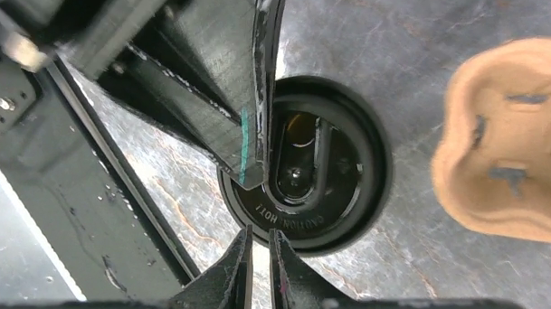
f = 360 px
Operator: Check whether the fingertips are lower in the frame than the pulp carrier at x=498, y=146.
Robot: Yes.
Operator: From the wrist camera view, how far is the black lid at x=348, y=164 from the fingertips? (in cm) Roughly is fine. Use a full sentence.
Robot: From the end effector fingertips to the black lid at x=348, y=164 it is 5 cm.
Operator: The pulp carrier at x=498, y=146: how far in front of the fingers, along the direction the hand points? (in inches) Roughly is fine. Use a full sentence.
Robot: Measured along the approach axis, the fingertips are short of the pulp carrier at x=498, y=146 by 3 in.
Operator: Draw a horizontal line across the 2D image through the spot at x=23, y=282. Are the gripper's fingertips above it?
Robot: Yes.
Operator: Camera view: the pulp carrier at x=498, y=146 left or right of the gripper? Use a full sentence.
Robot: From the hand's current position, the pulp carrier at x=498, y=146 is to the right.
